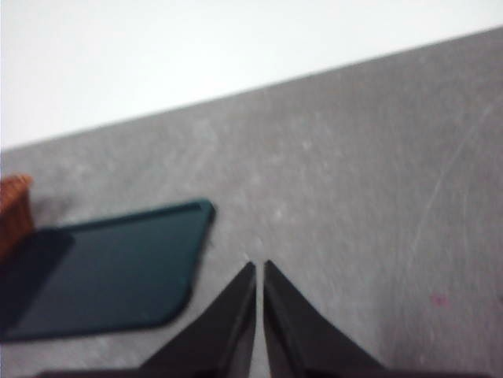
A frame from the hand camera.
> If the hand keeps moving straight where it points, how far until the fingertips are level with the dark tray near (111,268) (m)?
about 0.206 m
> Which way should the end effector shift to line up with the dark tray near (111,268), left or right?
left
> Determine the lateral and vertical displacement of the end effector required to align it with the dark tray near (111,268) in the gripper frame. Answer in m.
left: 0.150 m, then down: 0.137 m
